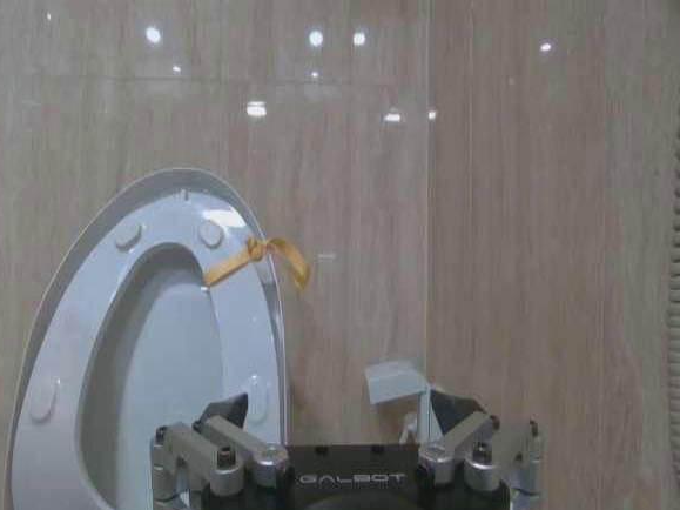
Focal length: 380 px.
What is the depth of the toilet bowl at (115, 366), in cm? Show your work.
Real span ≈ 38.0 cm
Edges: (22, 366), (283, 366)
Apparent span = 283 - 22 = 261 px
Depth = focal length * real span / apparent span = 380 * 38.0 / 261 = 55.3 cm
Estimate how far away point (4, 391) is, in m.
0.79
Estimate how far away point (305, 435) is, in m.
0.82
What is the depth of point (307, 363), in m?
0.83
